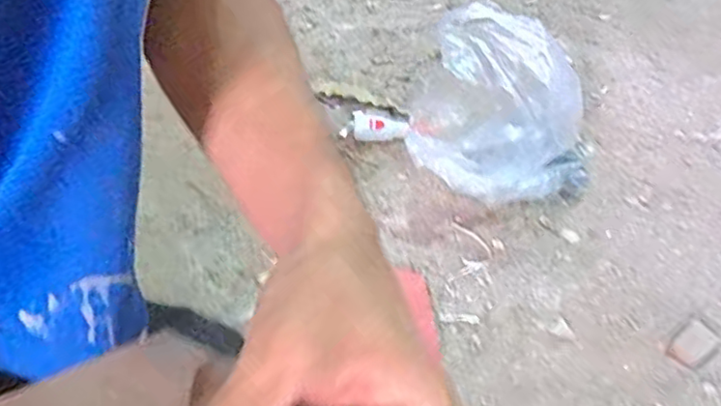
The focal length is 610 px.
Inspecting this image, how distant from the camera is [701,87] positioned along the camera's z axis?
83.8cm

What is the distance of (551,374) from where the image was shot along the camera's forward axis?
0.457 m

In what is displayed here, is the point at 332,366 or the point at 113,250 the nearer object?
the point at 332,366

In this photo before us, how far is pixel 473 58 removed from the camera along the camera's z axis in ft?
2.115

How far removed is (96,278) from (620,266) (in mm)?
429

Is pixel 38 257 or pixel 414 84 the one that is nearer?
pixel 38 257

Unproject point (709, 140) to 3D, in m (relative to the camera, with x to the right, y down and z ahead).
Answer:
(0.442, -0.077, 0.716)

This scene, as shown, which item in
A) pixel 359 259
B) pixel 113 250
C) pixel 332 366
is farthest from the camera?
pixel 113 250

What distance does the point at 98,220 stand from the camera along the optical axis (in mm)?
320

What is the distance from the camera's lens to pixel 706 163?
68.0 cm

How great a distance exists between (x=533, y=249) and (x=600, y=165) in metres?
0.176

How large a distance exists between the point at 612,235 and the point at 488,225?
0.124 metres

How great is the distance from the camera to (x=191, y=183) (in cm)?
64.9

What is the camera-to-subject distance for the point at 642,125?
75.2 cm

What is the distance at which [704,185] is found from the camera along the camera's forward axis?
0.646 meters

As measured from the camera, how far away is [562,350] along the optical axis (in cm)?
47.4

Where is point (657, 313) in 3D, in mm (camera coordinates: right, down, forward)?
(253, 95, 500)

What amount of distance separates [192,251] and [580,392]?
13.71 inches

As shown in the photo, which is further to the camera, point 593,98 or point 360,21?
point 360,21

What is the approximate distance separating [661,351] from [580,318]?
6.7 centimetres

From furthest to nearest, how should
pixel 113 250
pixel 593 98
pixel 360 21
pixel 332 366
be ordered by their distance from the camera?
pixel 360 21 → pixel 593 98 → pixel 113 250 → pixel 332 366

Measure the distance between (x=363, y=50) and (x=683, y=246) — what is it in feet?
1.785

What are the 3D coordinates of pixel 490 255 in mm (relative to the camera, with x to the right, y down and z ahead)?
(122, 48, 560)
